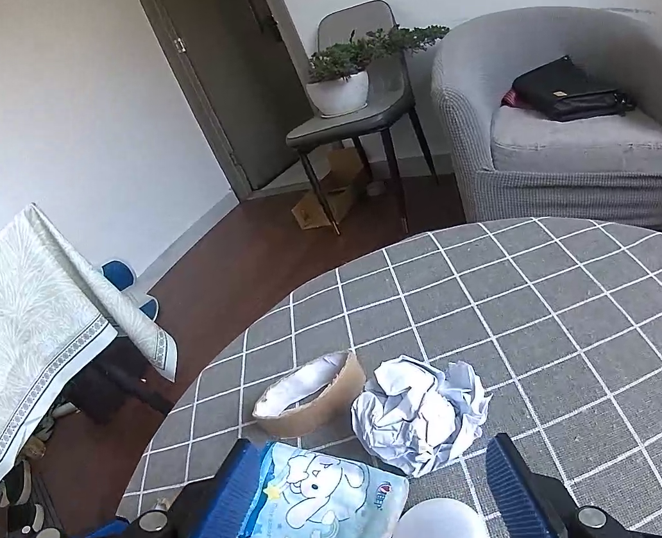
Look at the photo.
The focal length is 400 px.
From where the picture was taken, the blue tissue packet near (325, 520) is about 0.14 m away.
From where the picture was taken, the potted plant near (341, 77) is about 1.21 m away.
From where the picture was taken, the grey armchair near (572, 122) is about 0.82 m away.
From where the picture was taken, the surface at (390, 52) is about 1.22 m away.
From where the picture was taken, the crumpled paper ball near (421, 414) is about 0.15 m away.
